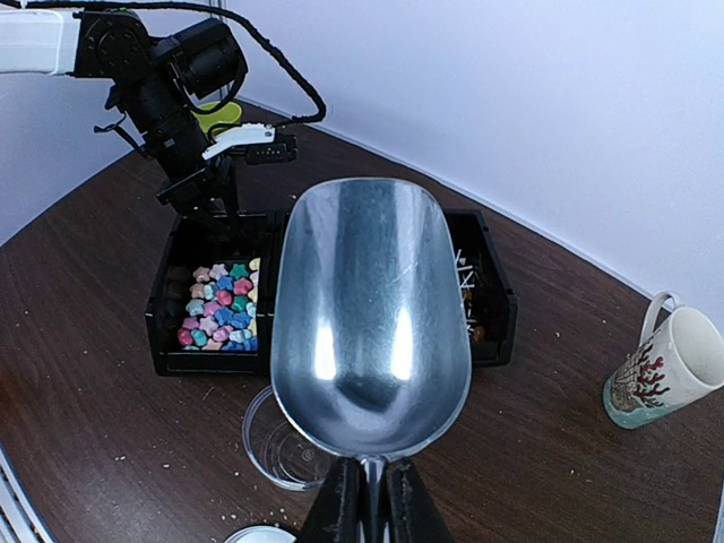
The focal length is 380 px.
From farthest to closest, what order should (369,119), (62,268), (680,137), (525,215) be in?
(369,119)
(525,215)
(62,268)
(680,137)

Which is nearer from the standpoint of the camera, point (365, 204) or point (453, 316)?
point (453, 316)

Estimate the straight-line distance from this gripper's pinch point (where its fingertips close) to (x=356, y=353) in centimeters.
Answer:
3.9

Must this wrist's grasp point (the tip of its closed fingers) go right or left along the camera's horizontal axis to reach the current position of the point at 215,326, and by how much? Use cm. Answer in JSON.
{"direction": "left", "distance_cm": 16.6}

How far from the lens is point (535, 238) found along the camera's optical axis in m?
0.544

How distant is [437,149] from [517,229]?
0.181 metres

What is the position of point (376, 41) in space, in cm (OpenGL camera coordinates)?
(1.3, 35.7, -53.0)

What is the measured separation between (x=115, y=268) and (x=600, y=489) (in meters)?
0.649

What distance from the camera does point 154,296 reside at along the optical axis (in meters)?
0.333

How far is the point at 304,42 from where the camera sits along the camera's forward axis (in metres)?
0.604

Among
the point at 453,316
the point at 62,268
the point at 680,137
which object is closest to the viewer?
the point at 453,316

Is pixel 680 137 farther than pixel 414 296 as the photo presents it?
Yes

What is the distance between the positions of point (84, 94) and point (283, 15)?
39.8 centimetres

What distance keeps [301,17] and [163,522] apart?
2.447 ft

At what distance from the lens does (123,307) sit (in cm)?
40.9

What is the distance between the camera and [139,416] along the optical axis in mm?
328

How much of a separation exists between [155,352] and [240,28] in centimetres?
66.8

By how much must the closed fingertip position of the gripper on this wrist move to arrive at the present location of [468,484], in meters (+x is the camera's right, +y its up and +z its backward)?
(0.095, -0.152, -0.227)

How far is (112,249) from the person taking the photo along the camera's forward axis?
0.466 m

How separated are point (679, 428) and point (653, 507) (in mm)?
118

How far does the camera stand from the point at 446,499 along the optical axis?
309 millimetres

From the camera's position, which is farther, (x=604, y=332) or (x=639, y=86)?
(x=604, y=332)

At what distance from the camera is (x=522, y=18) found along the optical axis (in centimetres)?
38.9

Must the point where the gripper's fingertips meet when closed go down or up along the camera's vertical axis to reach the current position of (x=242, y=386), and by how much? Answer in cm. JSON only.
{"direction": "down", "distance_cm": 6.6}

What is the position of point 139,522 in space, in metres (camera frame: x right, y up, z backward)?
(-0.214, -0.237, -0.261)

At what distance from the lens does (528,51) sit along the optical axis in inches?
16.28

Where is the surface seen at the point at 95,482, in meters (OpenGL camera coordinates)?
(-0.272, -0.213, -0.275)
